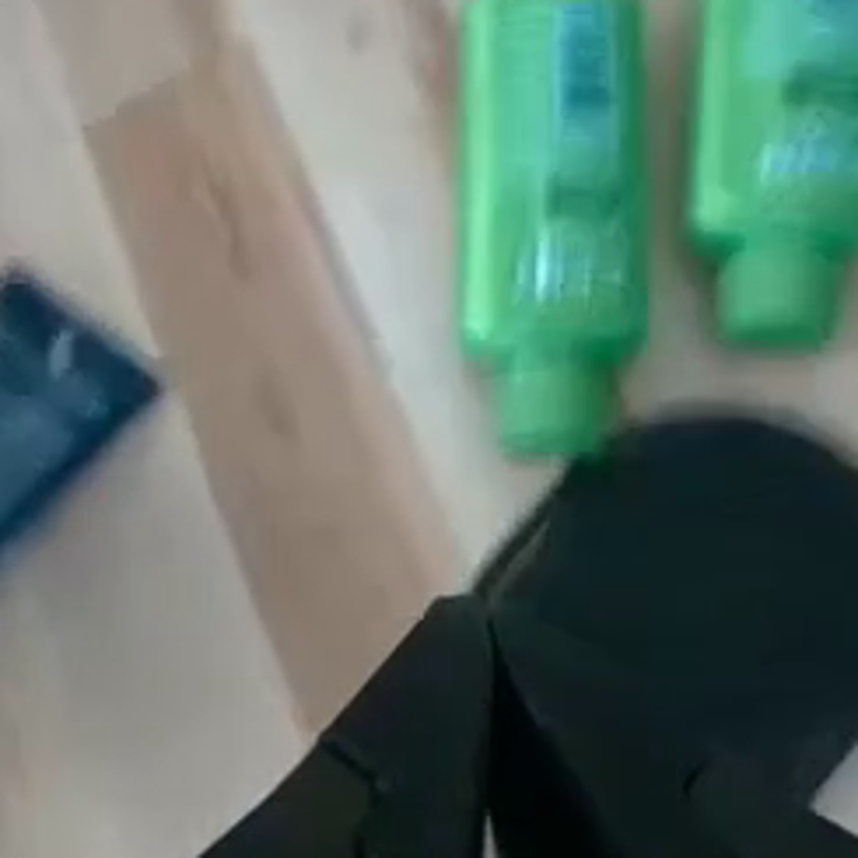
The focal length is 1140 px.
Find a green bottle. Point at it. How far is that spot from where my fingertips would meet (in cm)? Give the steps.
Where the fingertips would meet: at (480, 674), depth ≈ 11.0 cm
Green bottle: at (551, 155), depth ≈ 22.3 cm
Forward = object depth - fingertip depth = 22.3 - 11.0 = 11.3 cm
Right of the fingertips ≈ 2.5 cm
Down from the fingertips ≈ -8.2 cm
Total distance = √(forward² + right² + down²) = √(11.3² + 2.5² + (-8.2)²) = 14.2 cm
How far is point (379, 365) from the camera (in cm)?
24.7
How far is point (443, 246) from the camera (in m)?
0.250
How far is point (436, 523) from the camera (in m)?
0.238
